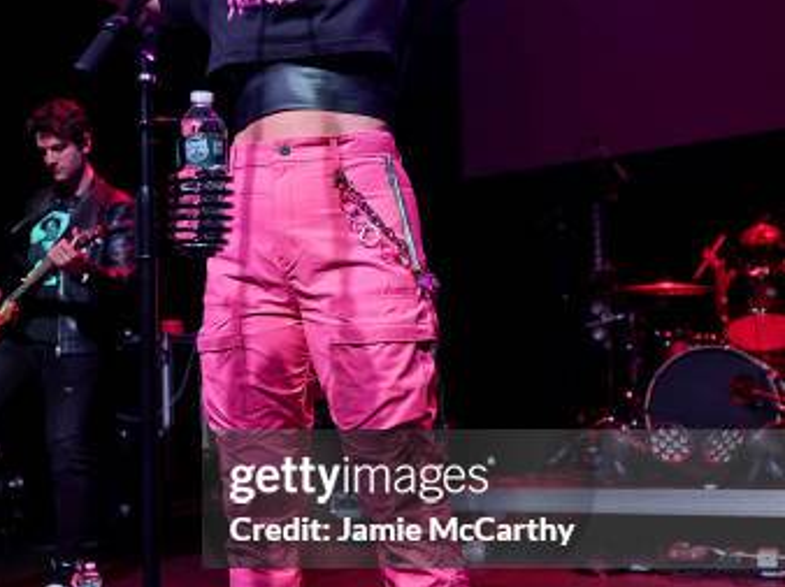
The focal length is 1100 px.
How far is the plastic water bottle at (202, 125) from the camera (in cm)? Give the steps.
Endpoints: (205, 90), (201, 170)
Physical span ≈ 15.9 cm
Apparent span = √((205 - 201)² + (170 - 90)²) = 80 px
Depth = focal length · physical span / apparent span = 1100 · 15.9 / 80 = 218.6 cm
